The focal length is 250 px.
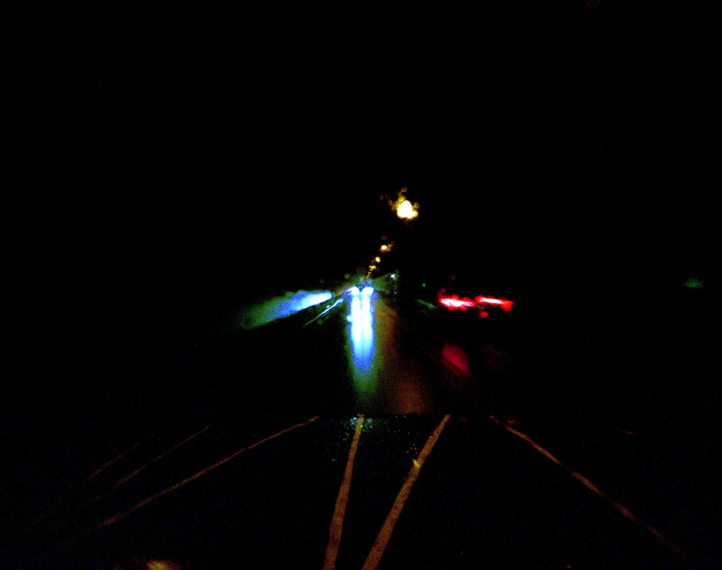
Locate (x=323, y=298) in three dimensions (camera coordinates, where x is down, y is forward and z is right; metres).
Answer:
(0.94, 22.43, -3.45)

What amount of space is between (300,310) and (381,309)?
18.1ft

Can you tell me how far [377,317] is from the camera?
504 inches

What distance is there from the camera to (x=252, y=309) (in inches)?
322

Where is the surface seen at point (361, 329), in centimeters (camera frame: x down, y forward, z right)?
(156, 951, -5)

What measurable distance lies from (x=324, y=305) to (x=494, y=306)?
45.0ft

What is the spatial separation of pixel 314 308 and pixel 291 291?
3.92 meters

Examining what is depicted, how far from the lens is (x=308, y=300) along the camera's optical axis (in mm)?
16527

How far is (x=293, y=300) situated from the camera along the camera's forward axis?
13.0 metres

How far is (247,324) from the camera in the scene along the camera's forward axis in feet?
25.5

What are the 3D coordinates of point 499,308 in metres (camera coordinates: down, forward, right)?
(0.50, 6.10, 3.30)

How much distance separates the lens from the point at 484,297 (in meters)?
6.36

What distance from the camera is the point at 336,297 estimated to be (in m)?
31.8

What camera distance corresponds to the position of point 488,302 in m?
6.16

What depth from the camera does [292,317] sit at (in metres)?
12.2
